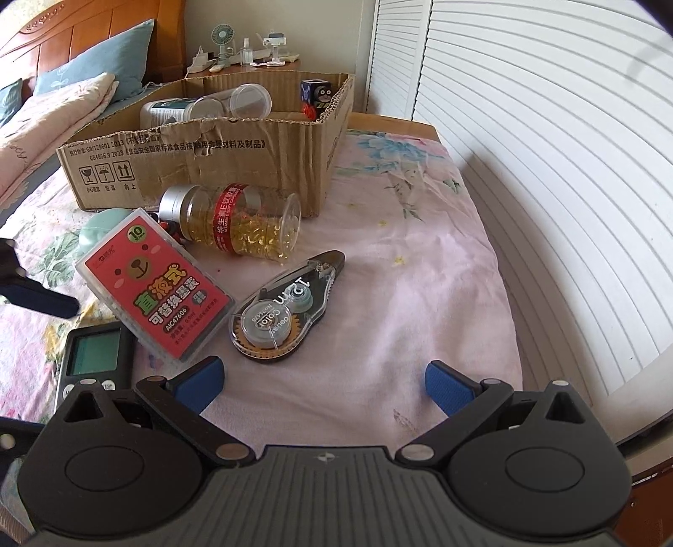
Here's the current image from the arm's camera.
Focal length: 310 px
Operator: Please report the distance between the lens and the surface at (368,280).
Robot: 7.8 in.
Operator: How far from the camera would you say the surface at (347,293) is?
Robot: 7.5 in.
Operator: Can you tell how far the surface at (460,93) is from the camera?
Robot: 18.1 in.
